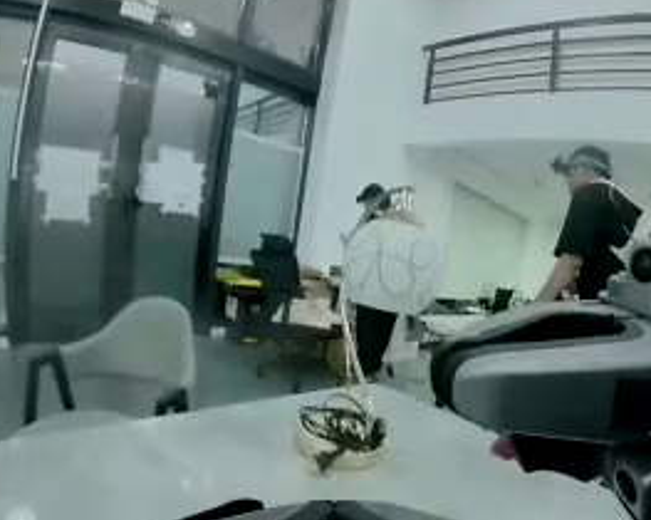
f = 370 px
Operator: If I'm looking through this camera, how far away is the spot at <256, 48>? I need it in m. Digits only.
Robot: 3.279
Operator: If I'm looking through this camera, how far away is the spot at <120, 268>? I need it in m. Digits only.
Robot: 2.843
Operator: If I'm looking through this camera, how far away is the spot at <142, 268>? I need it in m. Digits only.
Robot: 2.960
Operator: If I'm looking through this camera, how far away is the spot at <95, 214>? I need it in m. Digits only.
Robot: 2.677
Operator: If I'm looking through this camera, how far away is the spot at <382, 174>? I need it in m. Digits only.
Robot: 4.135
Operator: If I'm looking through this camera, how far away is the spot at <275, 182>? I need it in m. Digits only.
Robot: 3.725
